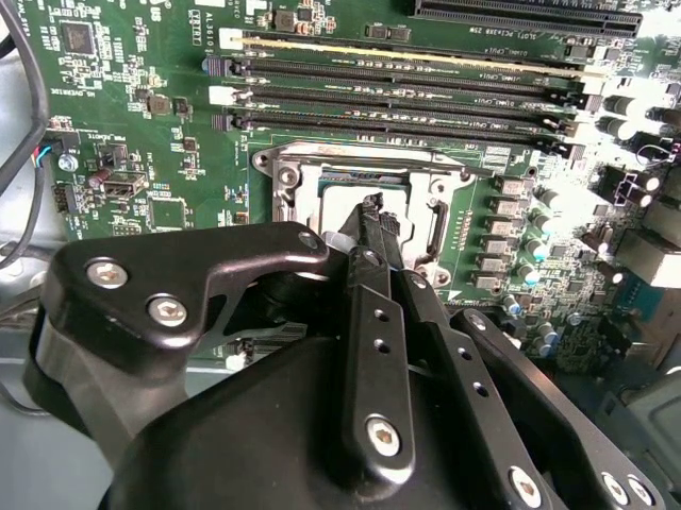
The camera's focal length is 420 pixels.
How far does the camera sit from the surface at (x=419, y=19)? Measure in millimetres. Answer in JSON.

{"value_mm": 168}

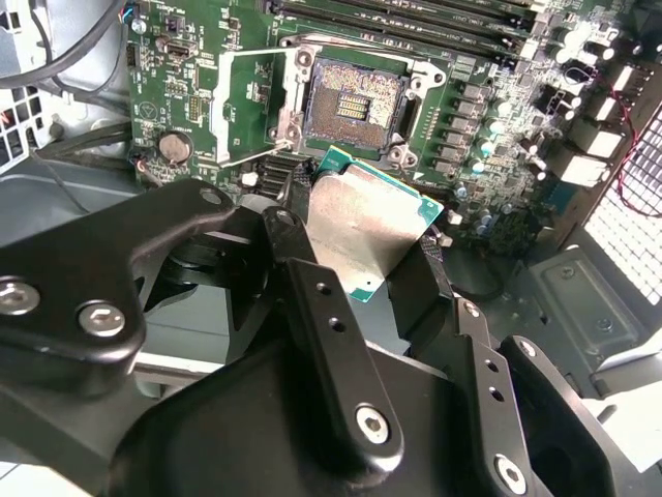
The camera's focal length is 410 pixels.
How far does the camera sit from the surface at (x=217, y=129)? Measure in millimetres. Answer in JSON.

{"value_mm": 275}

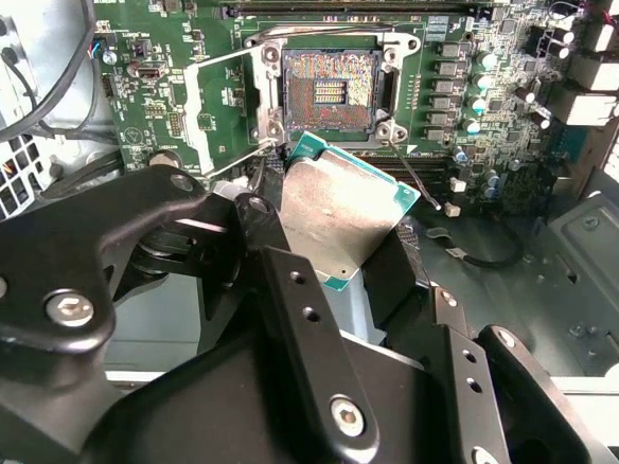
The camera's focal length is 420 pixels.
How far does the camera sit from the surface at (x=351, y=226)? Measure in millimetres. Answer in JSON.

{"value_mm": 145}

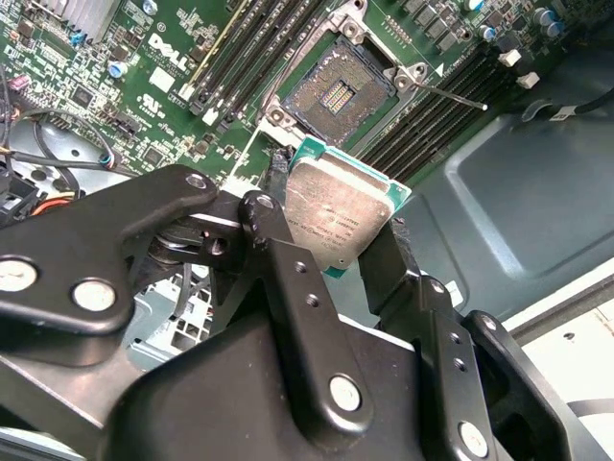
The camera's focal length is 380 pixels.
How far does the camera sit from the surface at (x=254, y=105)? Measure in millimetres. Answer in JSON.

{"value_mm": 257}

